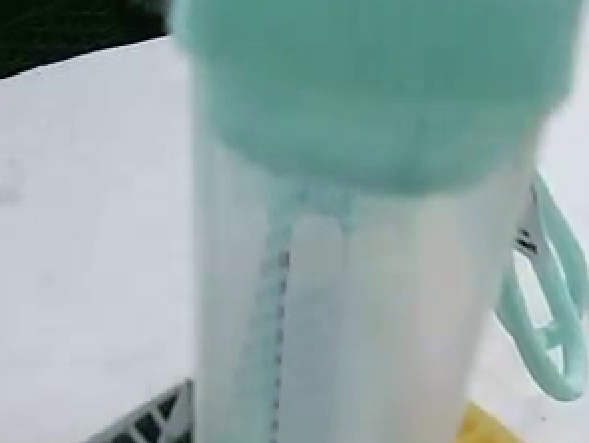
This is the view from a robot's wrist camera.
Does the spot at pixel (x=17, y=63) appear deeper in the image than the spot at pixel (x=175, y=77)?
Yes.
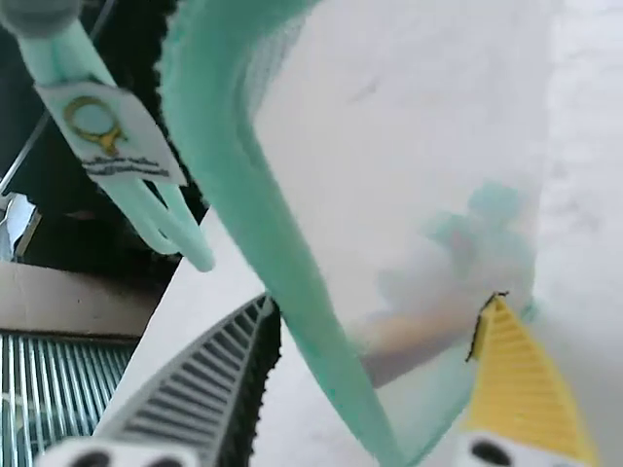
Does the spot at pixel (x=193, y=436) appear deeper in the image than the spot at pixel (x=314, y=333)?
No.
